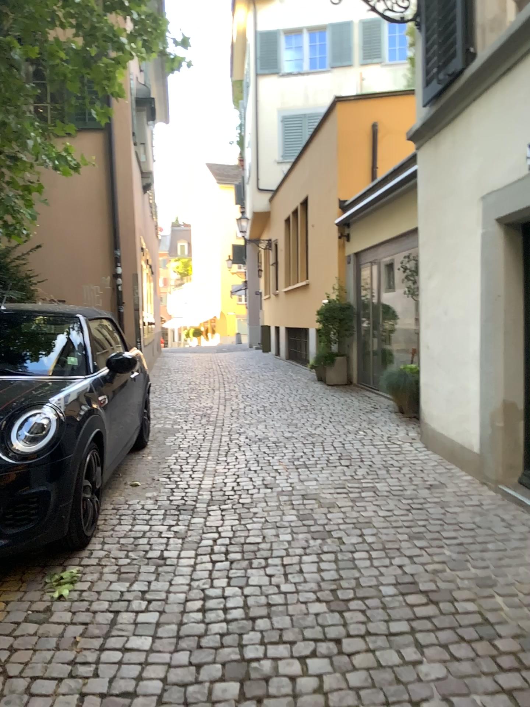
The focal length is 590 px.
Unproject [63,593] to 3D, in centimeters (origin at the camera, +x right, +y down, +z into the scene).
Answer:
(-96, 119, 280)

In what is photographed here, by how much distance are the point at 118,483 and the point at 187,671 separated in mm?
2495

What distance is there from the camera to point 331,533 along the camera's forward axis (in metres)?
3.50

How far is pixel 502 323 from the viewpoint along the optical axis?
402 centimetres

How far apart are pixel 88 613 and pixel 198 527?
1.11 m

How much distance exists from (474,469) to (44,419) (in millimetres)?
3092

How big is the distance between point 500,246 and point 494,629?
2.56 metres

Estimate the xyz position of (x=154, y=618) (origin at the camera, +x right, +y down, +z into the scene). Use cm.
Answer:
(-48, 121, 259)

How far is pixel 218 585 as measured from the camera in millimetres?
2896

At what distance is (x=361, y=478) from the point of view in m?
4.60

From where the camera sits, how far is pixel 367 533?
3.48m

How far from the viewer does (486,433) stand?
4.16 metres

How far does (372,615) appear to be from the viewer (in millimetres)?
2523

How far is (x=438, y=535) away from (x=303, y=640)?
1.33 metres

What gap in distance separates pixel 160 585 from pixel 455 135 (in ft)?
12.8

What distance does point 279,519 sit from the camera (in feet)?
12.4

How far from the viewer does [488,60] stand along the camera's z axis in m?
3.84

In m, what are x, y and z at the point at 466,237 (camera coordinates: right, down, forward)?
(1.54, -0.82, 4.43)
